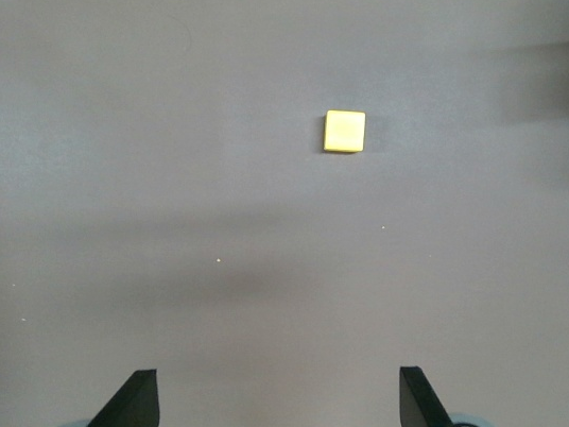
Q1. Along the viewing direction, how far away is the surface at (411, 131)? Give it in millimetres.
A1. Approximately 570 millimetres.

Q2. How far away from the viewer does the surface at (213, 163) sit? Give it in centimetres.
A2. Approximately 59.3 centimetres.

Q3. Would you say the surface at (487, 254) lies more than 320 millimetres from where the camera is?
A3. Yes.

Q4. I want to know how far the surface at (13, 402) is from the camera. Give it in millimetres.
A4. Approximately 660 millimetres.

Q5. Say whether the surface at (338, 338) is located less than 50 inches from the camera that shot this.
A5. Yes.

